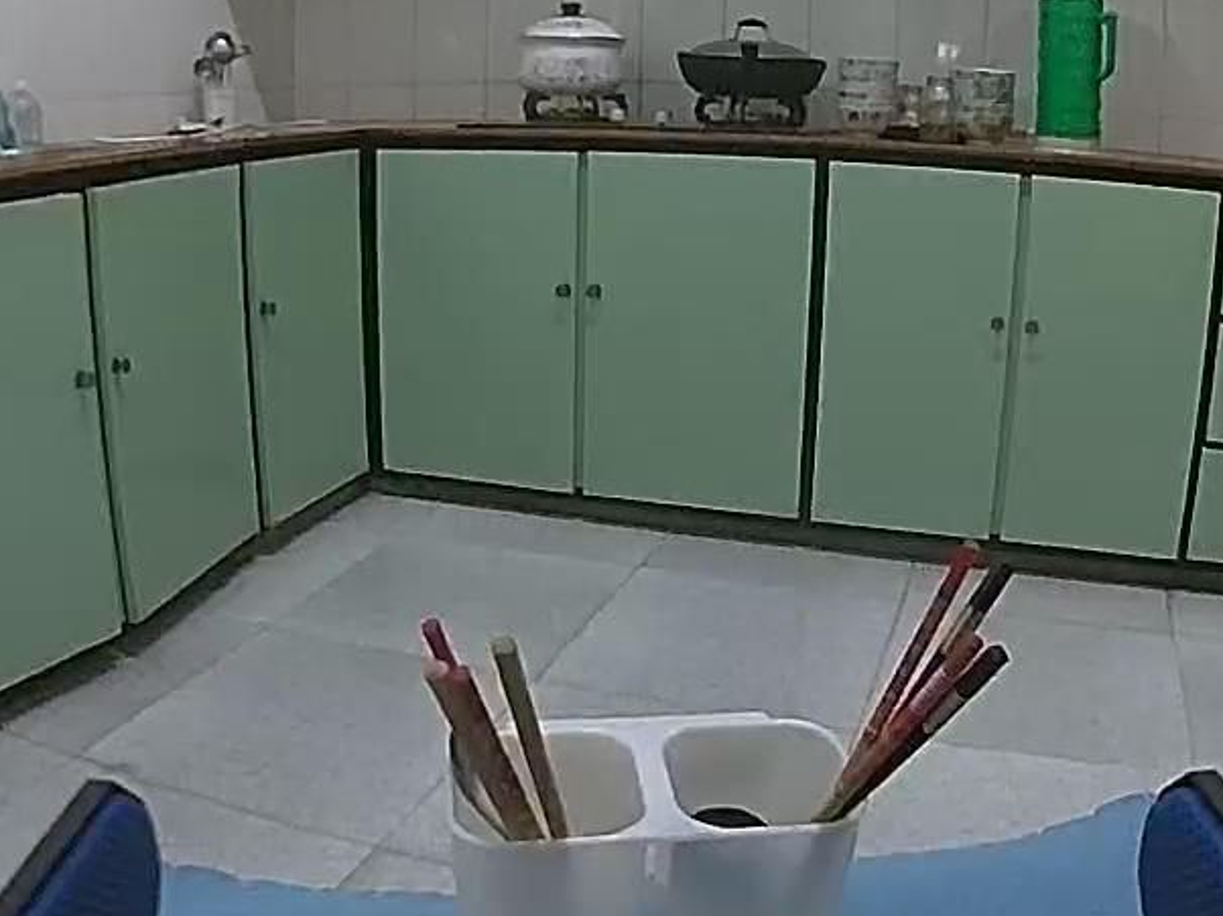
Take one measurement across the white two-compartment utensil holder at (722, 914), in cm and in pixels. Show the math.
Physical span ≈ 14.0 cm
Edges: (458, 899), (847, 869)
Span in pixels = √((847 - 458)² + (899 - 869)²) = 390 px
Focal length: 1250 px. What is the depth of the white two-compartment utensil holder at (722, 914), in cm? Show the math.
Depth = focal length · physical span / span in pixels = 1250 · 14.0 / 390 = 44.9 cm
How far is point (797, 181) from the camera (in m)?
2.185
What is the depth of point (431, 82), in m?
2.901
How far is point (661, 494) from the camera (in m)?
2.440
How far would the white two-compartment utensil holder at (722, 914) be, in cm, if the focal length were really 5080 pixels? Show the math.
Depth = focal length · physical span / span in pixels = 5080 · 14.0 / 390 = 182.4 cm
